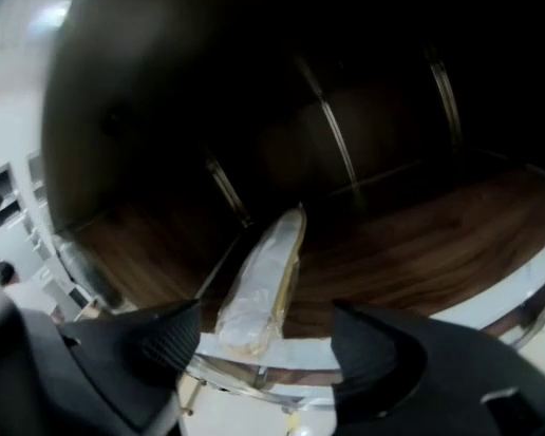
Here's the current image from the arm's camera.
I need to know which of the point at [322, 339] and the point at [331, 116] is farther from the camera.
the point at [331, 116]
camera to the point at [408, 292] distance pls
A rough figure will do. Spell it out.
four inches
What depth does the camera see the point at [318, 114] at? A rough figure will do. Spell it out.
fourteen inches
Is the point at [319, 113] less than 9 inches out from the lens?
no
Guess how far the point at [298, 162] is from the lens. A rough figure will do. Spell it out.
seventeen inches
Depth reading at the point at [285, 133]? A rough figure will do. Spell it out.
sixteen inches
